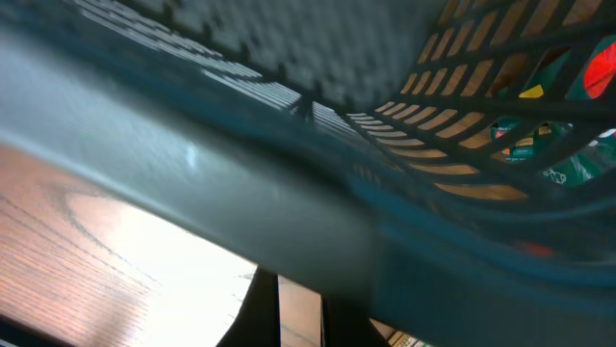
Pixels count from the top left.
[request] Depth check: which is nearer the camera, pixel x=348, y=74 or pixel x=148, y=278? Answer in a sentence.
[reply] Of pixel x=348, y=74 and pixel x=148, y=278, the camera is closer to pixel x=348, y=74.
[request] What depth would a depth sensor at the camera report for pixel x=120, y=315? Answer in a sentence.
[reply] From where the picture was taken, pixel x=120, y=315 is about 35.5 cm away.
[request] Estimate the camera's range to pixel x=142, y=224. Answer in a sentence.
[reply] Seen from the camera, pixel x=142, y=224 lies at a depth of 33.6 cm.
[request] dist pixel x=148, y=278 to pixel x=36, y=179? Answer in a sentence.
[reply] distance from pixel x=148, y=278 to pixel x=36, y=179 is roughly 15.6 cm
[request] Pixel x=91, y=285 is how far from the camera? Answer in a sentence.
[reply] In this image, the depth of pixel x=91, y=285 is roughly 34.8 cm.
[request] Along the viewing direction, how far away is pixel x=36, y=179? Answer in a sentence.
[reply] Pixel x=36, y=179 is at a depth of 32.5 cm.
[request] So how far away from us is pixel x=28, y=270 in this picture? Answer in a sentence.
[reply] The estimated depth of pixel x=28, y=270 from the camera is 34.3 cm.
